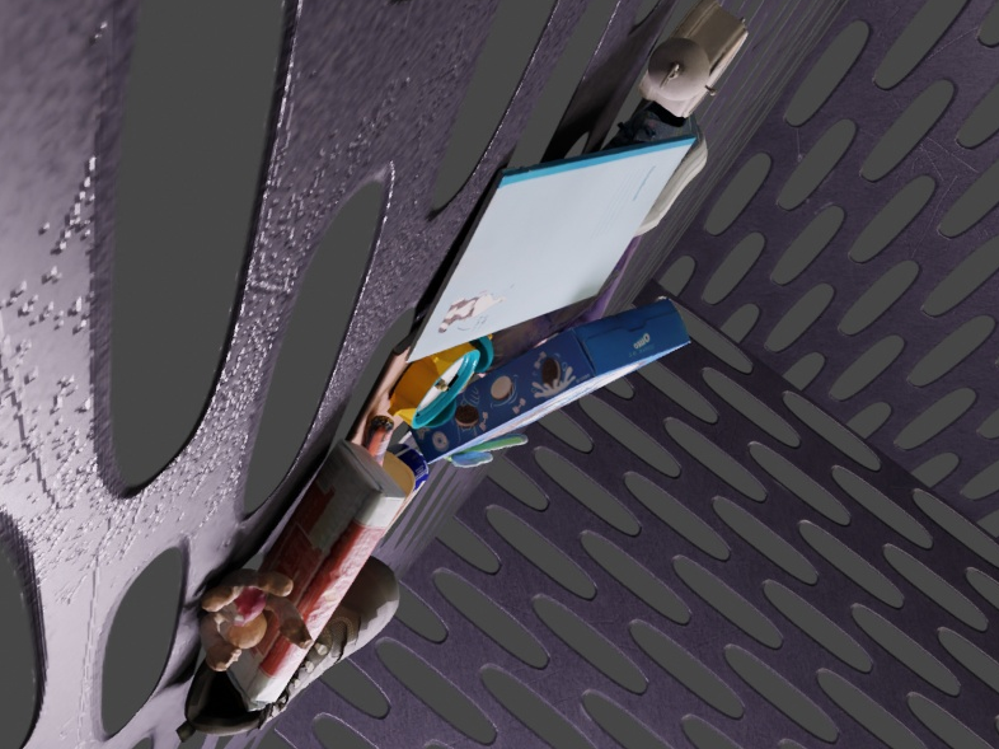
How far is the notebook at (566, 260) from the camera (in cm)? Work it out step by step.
Edge pixels: (408, 357), (693, 138)
True span ~ 28.4 cm
Apparent span = sqrt((693 - 408)**2 + (357 - 138)**2) = 359 px
Focal length ~ 1170 px
Depth = focal length * true span / apparent span = 1170 * 28.4 / 359 = 92.6 cm
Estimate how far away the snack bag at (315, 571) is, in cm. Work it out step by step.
Edge pixels: (377, 462), (235, 686)
True span ~ 21.7 cm
Apparent span = sqrt((377 - 235)**2 + (686 - 462)**2) = 265 px
Depth = focal length * true span / apparent span = 1170 * 21.7 / 265 = 95.8 cm
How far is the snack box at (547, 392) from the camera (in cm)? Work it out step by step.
Edge pixels: (408, 447), (679, 311)
True span ~ 31.0 cm
Apparent span = sqrt((679 - 408)**2 + (447 - 311)**2) = 303 px
Depth = focal length * true span / apparent span = 1170 * 31.0 / 303 = 119.7 cm
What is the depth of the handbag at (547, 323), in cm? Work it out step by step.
Edge pixels: (494, 351), (614, 289)
True span ~ 13.9 cm
Apparent span = sqrt((614 - 494)**2 + (351 - 289)**2) = 135 px
Depth = focal length * true span / apparent span = 1170 * 13.9 / 135 = 120.5 cm
